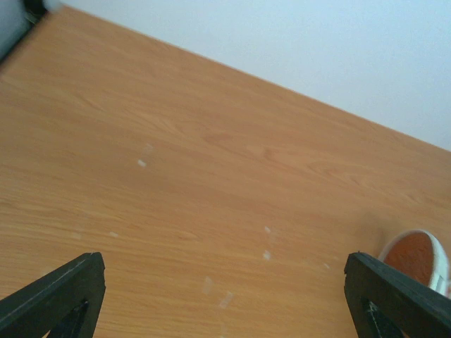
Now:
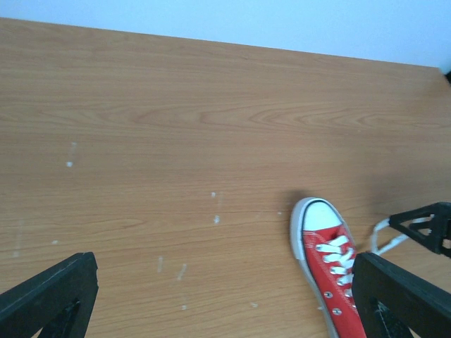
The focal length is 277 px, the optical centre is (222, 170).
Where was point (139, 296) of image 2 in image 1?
[181, 313]
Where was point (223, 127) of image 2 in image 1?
[284, 167]
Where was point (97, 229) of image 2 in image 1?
[154, 233]
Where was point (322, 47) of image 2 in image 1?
[381, 118]
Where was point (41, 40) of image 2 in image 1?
[140, 48]
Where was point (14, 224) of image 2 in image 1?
[80, 206]
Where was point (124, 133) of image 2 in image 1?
[195, 148]
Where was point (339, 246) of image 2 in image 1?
hidden
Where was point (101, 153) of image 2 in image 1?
[171, 161]
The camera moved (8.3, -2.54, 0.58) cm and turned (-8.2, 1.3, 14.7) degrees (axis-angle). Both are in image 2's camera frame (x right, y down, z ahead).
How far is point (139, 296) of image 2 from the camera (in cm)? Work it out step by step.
In image 1: (181, 313)
Lens distortion: small
With the camera's turn undone = (181, 313) rotated by (8.2, -1.3, -14.7) degrees = (208, 273)
Disparity in x = 208 − 139 = 69 px
Pixels from centre = 208 − 222 = -14 px
Depth = (focal length × move right − pixels from centre × move ahead) ÷ disparity = (277 × 8.3 − (-14) × 0.58) ÷ 69 = (2299.1 − (-8.12)) ÷ 69 = 2307.22 ÷ 69 = 33.4 cm
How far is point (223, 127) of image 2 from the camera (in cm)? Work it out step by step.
In image 1: (284, 167)
Lens distortion: small
With the camera's turn undone = (284, 167) rotated by (8.2, -1.3, -14.7) degrees = (270, 112)
Disparity in x = 270 − 223 = 47 px
Pixels from centre = 270 − 222 = 48 px
Depth = (focal length × move right − pixels from centre × move ahead) ÷ disparity = (277 × 8.3 − 48 × 0.58) ÷ 47 = (2299.1 − 27.84) ÷ 47 = 2271.26 ÷ 47 = 48.3 cm
